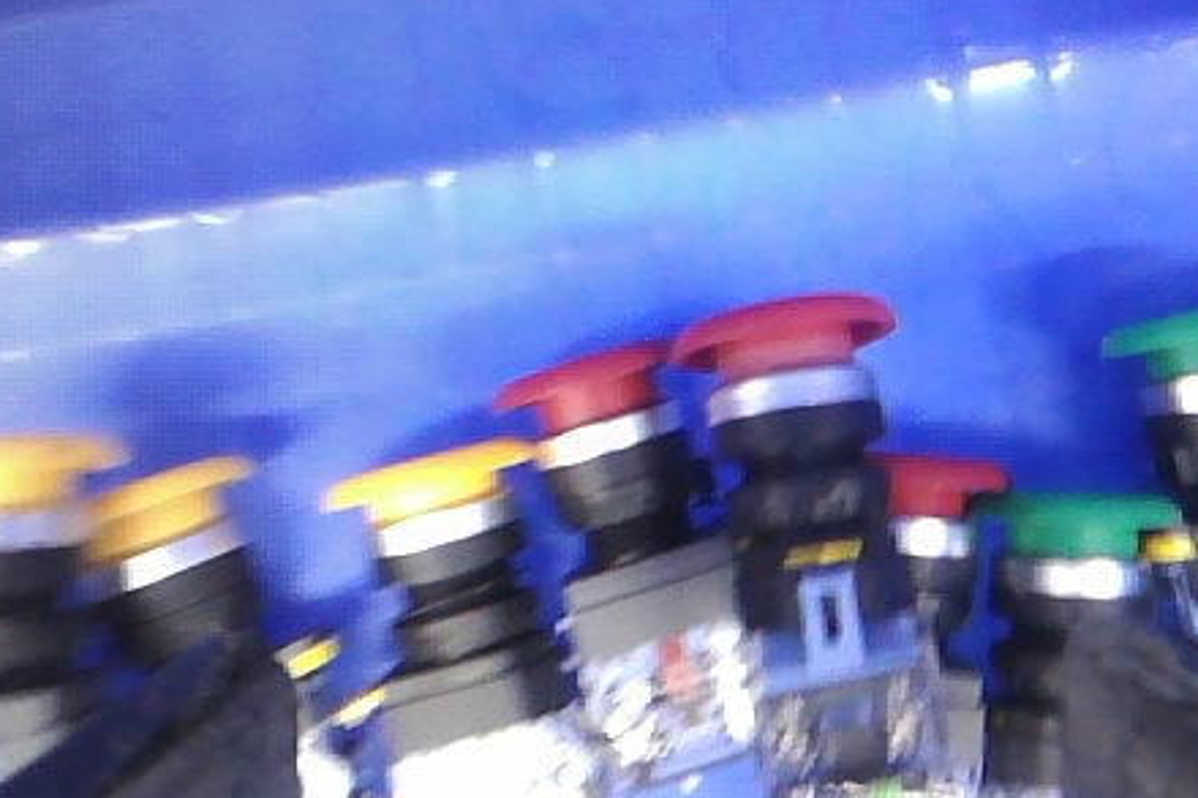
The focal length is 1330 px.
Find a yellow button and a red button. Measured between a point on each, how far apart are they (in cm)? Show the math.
Yellow button: pixel (156, 510), depth: about 23.2 cm
Red button: pixel (815, 328), depth: about 21.8 cm
Difference across the image: about 11.7 cm
Depth difference = 23.2 - 21.8 = 1.4 cm
Distance = sqrt(difference across the image^2 + depth difference^2) = sqrt(11.7^2 + 1.4^2) = 11.8 cm
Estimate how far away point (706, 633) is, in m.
0.239
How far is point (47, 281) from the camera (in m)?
0.265
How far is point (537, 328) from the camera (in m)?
0.269
